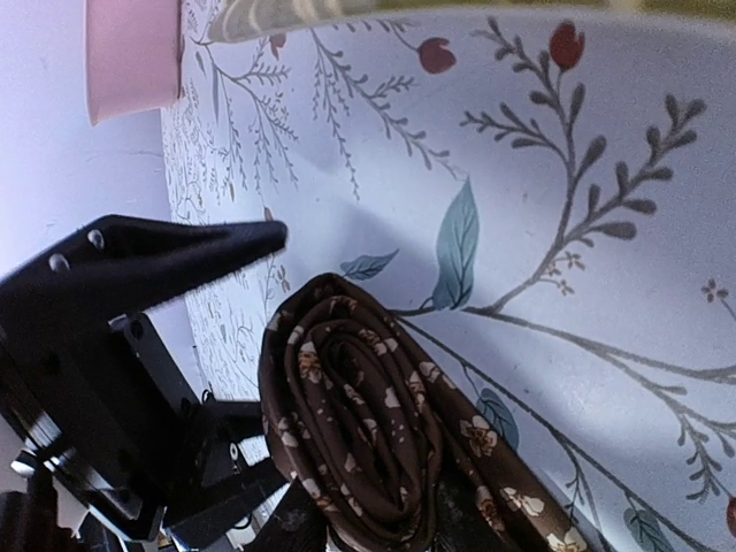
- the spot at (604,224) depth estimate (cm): 4.9
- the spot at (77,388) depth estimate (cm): 8.9
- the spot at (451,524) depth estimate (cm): 6.2
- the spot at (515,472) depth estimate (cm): 7.1
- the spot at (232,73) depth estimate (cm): 16.7
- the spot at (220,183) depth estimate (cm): 22.3
